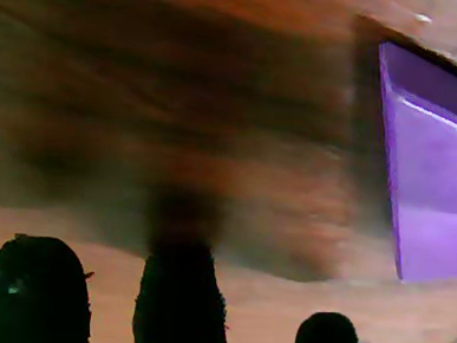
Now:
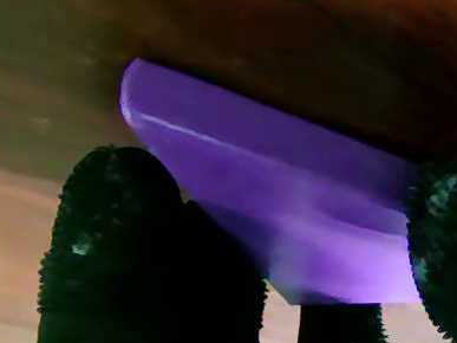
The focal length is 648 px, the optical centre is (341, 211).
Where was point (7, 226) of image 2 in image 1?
hidden
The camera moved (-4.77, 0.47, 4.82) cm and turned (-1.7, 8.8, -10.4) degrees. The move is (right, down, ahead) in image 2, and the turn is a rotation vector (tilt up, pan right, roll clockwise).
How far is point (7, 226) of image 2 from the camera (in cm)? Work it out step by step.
Same point in image 1: hidden, so can't triangulate
Estimated depth ≈ 13.6 cm
